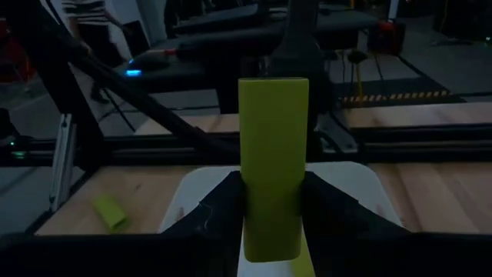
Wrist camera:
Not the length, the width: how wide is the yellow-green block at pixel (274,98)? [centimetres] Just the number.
2.4
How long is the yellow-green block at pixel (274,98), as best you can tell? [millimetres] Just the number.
72
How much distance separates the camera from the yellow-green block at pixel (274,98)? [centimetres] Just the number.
8.9
